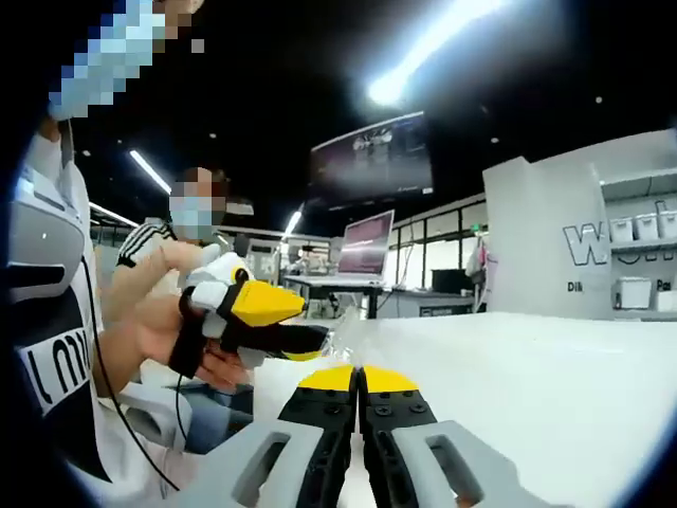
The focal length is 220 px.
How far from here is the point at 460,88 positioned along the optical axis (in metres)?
1.45

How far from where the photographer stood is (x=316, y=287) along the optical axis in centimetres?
62.1

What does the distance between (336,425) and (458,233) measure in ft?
14.66

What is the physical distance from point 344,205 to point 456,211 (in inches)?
153.49

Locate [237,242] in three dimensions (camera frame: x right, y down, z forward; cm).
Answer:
(-182.7, -33.2, 319.3)

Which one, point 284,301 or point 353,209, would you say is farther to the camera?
point 353,209

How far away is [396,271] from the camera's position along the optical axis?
211.83 inches

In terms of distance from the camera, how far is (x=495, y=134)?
1.99 meters

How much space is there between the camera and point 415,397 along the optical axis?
0.07 m

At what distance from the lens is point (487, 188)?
8.805 feet

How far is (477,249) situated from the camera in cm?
255.9

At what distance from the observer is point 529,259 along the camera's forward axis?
83.47 inches

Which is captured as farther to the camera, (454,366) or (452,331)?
(452,331)

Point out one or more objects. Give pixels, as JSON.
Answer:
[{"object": "white counter", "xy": [551, 370]}]

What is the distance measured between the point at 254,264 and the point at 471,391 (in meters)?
5.53

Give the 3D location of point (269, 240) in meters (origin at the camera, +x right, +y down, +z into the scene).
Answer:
(-2.166, -0.597, 5.486)

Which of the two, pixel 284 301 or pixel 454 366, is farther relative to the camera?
pixel 454 366

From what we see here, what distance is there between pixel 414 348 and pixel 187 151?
3.57 m
